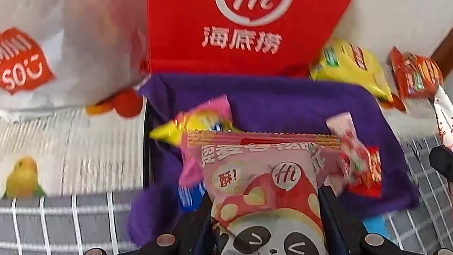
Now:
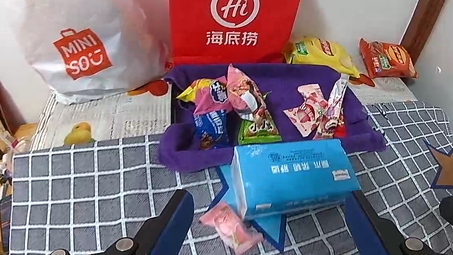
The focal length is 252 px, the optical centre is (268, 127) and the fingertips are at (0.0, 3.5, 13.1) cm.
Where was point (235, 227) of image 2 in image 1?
out of view
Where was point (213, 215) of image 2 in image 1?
out of view
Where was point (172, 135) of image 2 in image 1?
[146, 208]
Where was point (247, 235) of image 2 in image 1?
out of view
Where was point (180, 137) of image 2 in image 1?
[159, 212]
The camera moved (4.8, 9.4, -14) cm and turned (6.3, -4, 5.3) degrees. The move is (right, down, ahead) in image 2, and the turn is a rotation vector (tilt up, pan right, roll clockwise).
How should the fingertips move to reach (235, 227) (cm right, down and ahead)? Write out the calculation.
Same point in image 1: out of view, so can't triangulate
Estimated depth ≈ 27.0 cm
Right of the camera ≈ -3.8 cm
Down from the camera ≈ 11.3 cm
From the fingertips = (right, down, depth) - fingertips = (-3.8, 11.3, 27.0) - (0.0, 3.5, 13.1) = (-3.8, 7.8, 13.9) cm
Between the fingers? no
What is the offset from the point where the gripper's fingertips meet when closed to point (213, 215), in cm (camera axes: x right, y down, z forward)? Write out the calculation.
Same point in image 1: out of view, so can't triangulate
Estimated depth ≈ 28.0 cm
Right of the camera ≈ -6.6 cm
Down from the camera ≈ 10.3 cm
From the fingertips = (right, down, depth) - fingertips = (-6.6, 10.3, 28.0) - (0.0, 3.5, 13.1) = (-6.6, 6.8, 14.9) cm
Between the fingers? no
